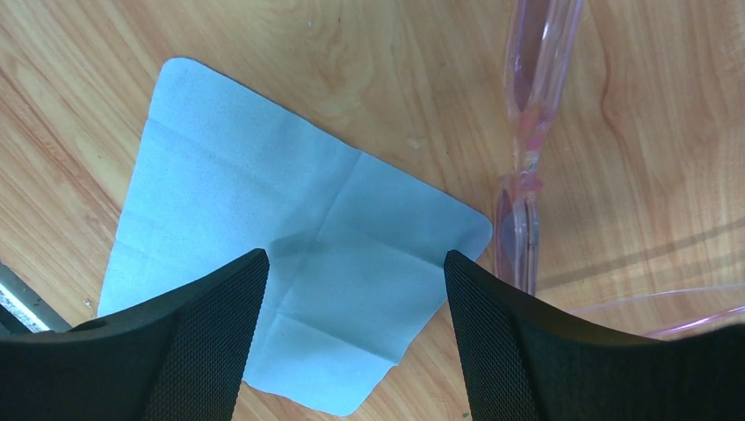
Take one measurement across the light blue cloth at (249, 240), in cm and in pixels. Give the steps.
Real span ≈ 13.4 cm
Edges: (132, 180), (420, 328)
Span in pixels = √((420 − 132)² + (328 − 180)²) = 324 px
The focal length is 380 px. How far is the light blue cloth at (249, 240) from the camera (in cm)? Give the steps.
Depth = focal length × real span ÷ span in pixels = 380 × 13.4 ÷ 324 = 15.7 cm
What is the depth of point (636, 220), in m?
0.141
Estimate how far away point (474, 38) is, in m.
0.118
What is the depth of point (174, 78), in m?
0.128
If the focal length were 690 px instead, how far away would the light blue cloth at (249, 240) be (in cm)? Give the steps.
Depth = focal length × real span ÷ span in pixels = 690 × 13.4 ÷ 324 = 28.5 cm
